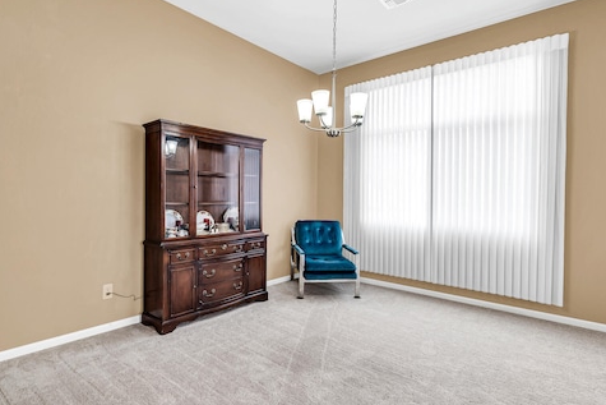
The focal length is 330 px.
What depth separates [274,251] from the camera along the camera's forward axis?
4.88 m

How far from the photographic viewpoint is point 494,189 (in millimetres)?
3995

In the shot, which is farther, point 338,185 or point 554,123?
point 338,185

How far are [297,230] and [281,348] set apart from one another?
85.4 inches

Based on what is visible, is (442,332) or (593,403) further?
(442,332)

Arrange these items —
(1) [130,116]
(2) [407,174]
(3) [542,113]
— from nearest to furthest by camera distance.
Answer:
(1) [130,116] < (3) [542,113] < (2) [407,174]

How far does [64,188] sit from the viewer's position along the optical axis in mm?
2715

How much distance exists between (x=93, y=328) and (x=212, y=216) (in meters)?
1.58

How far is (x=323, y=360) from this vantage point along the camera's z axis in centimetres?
267

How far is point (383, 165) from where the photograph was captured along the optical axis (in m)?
4.82

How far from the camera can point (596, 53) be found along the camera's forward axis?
11.3 ft

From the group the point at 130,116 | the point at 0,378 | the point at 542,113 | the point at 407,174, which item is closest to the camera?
the point at 0,378

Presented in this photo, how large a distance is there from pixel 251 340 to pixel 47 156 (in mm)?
2375

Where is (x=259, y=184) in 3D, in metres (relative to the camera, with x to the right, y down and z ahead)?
(-0.57, -0.23, 4.18)

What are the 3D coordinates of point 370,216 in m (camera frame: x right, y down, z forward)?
(0.98, 0.20, 4.96)

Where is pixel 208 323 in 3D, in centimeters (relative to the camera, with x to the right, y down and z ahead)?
(-97, 123, 330)

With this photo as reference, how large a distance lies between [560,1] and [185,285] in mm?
4853

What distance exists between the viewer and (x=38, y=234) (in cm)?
258

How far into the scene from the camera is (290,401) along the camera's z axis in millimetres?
2113

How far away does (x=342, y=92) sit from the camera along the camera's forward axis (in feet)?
17.2

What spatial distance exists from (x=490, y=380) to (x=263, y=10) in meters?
4.07

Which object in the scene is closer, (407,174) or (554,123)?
(554,123)

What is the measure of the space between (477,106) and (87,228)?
4.47 metres
